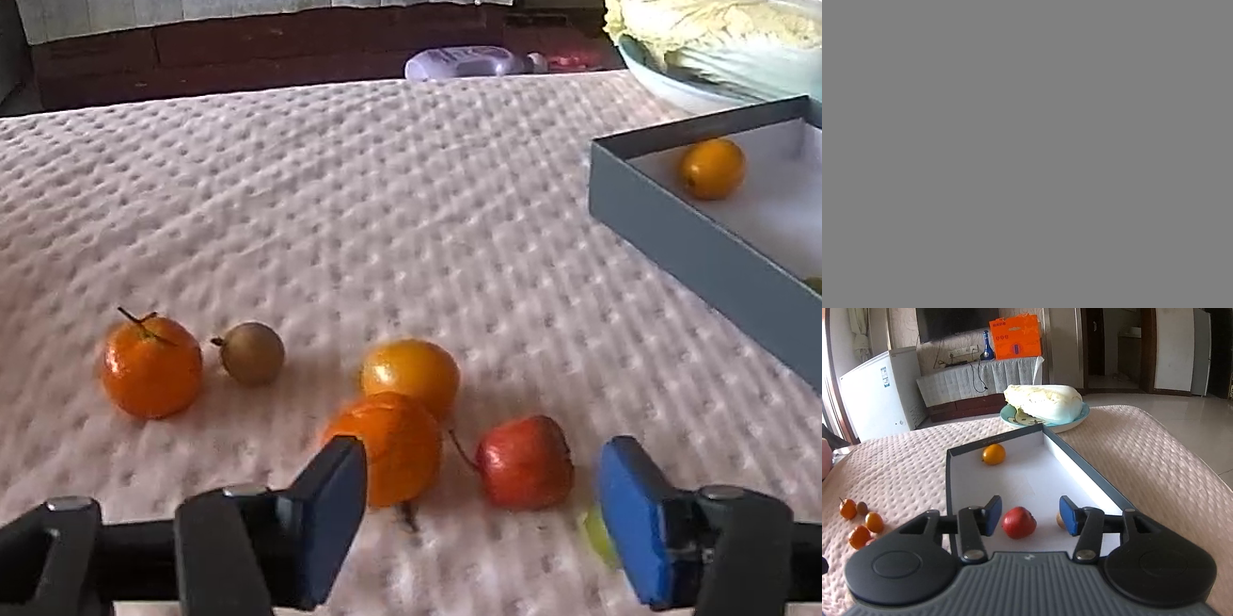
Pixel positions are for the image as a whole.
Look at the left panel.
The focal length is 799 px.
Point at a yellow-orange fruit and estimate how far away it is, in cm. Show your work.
Pixel: (411, 375)
Edges: (367, 356), (458, 390)
Span in the image = √((458 − 367)² + (390 − 356)²) = 97 px
True span ≈ 3.5 cm
Distance = focal length × true span ÷ span in the image = 799 × 3.5 ÷ 97 = 28.8 cm
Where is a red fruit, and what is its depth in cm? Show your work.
Pixel: (524, 462)
Edges: (480, 483), (570, 449)
Span in the image = √((570 − 480)² + (483 − 449)²) = 96 px
True span ≈ 3.0 cm
Distance = focal length × true span ÷ span in the image = 799 × 3.0 ÷ 96 = 25.0 cm
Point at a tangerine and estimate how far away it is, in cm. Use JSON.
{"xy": [151, 363], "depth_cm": 26.9}
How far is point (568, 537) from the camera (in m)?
0.244
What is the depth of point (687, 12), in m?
0.548
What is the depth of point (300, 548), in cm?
10.4
